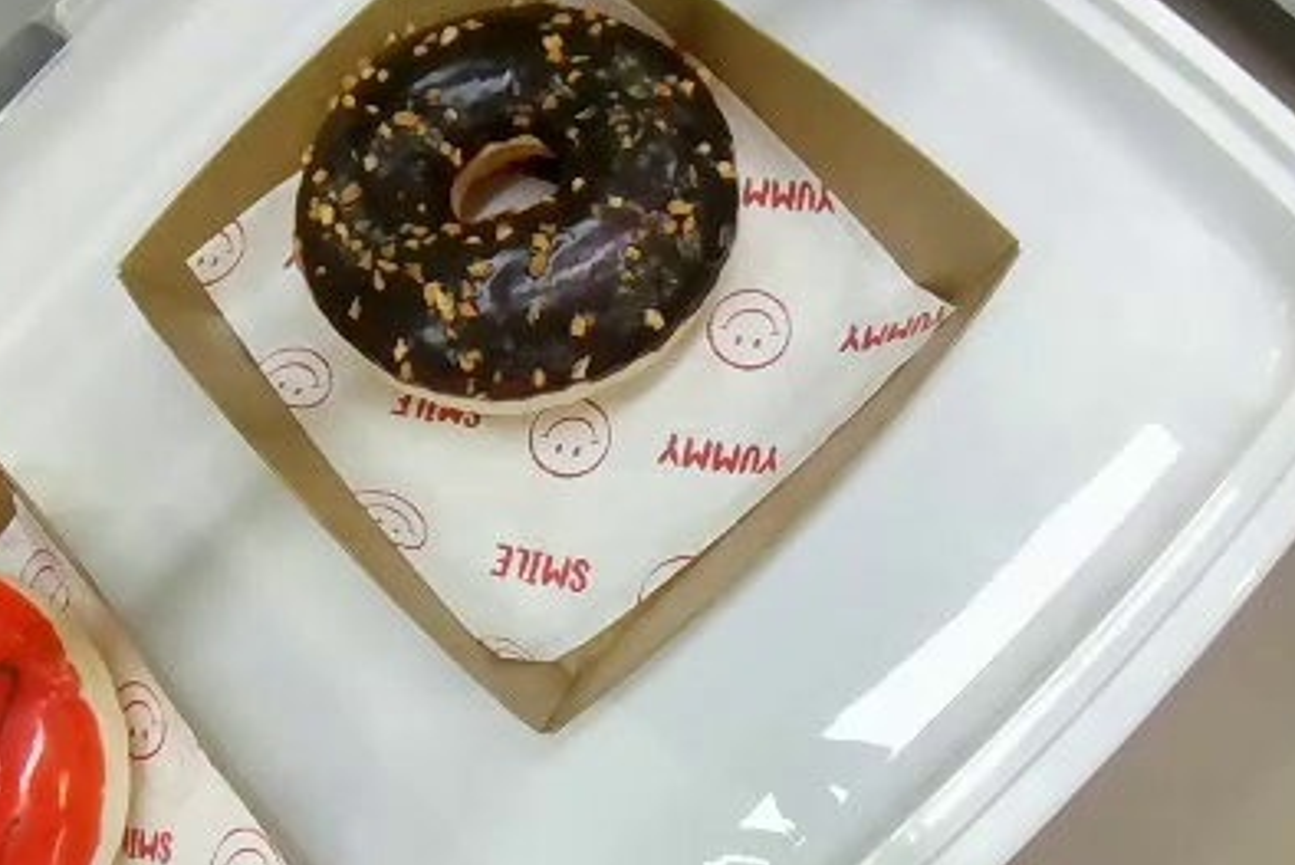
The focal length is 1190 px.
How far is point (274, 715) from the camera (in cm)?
25.9
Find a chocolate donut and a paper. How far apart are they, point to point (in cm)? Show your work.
Chocolate donut: pixel (527, 307), depth ≈ 22.5 cm
Paper: pixel (553, 514), depth ≈ 25.0 cm
Difference in the image plane ≈ 3.9 cm
Depth difference = 25.0 − 22.5 = 2.5 cm
Straight-line distance = √(difference in the image plane² + depth difference²) = √(3.9² + 2.5²) = 4.6 cm
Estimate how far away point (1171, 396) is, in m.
0.22
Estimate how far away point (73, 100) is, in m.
0.30
